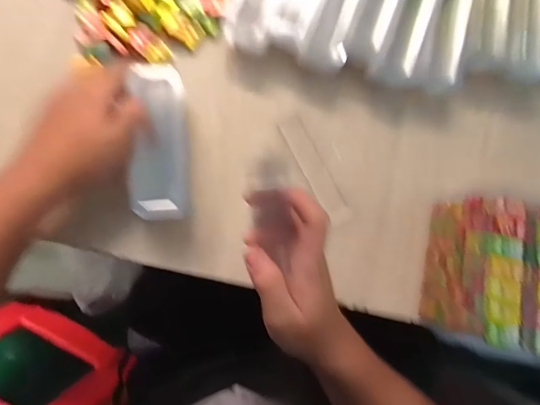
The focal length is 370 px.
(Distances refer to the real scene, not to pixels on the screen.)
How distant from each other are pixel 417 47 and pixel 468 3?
8.5 cm

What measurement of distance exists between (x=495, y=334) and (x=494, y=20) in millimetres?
344

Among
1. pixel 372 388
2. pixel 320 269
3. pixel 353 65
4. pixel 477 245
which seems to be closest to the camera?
pixel 320 269

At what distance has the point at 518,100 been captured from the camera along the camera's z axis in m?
0.439

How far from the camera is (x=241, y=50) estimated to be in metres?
0.410

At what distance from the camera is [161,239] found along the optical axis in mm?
386

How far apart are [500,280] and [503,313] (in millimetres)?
26

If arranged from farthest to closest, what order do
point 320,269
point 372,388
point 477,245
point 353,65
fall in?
point 353,65 > point 372,388 > point 477,245 > point 320,269

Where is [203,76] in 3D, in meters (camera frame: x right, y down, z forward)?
(-0.073, -0.139, 0.412)

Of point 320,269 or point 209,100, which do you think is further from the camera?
point 209,100

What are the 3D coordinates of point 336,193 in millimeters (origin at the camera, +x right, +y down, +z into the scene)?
(72, -9, 411)

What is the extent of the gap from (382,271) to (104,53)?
14.85 inches

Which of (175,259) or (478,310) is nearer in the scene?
(478,310)

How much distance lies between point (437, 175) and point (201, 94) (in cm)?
27.9

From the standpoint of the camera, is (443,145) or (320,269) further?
(443,145)

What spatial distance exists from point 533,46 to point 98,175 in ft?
1.525

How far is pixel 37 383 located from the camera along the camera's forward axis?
0.826 metres

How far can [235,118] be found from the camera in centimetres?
40.9

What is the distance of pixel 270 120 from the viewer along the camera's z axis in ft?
1.340

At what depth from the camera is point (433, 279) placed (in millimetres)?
377

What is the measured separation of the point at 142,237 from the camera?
38.4cm

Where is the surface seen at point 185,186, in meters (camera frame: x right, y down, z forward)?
(-0.085, -0.016, 0.375)

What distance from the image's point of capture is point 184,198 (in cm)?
36.9
